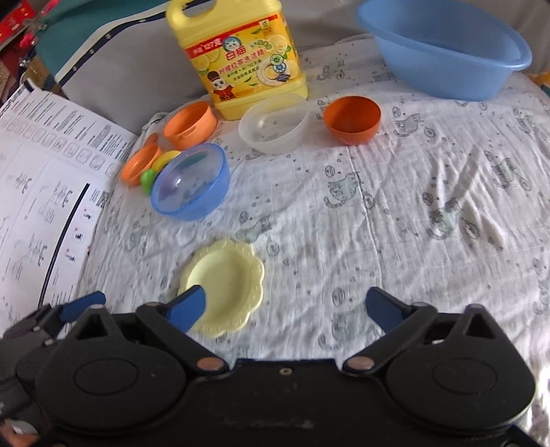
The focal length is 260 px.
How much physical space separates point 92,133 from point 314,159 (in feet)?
1.949

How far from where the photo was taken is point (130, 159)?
42.1 cm

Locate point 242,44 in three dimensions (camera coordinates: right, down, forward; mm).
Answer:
(-56, -241, 271)

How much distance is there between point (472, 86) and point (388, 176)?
0.621 ft

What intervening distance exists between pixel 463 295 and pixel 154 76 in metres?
0.659

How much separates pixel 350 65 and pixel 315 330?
1.310 feet

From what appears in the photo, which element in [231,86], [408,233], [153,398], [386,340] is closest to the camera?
[153,398]

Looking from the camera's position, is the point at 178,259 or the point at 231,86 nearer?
the point at 178,259

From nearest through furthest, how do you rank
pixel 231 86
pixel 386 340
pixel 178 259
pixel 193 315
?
pixel 386 340 < pixel 193 315 < pixel 178 259 < pixel 231 86

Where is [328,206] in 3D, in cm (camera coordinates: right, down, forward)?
(4.4, -2.1, 25.2)

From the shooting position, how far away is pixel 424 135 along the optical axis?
0.256 metres

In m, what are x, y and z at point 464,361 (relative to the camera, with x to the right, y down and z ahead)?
(0.046, 0.034, 0.047)

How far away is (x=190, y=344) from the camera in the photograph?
6.3 centimetres

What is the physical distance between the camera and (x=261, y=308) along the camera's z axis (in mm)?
219

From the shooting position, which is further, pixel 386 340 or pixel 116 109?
pixel 116 109

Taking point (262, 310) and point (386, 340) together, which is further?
point (262, 310)

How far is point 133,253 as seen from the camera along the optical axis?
314mm

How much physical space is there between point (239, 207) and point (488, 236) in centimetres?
26.2

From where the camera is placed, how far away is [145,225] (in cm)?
33.4

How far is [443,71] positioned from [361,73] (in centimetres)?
15.4

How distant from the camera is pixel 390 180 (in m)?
0.244

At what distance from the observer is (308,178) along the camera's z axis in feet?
0.900

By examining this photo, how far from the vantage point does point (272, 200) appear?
0.905 feet
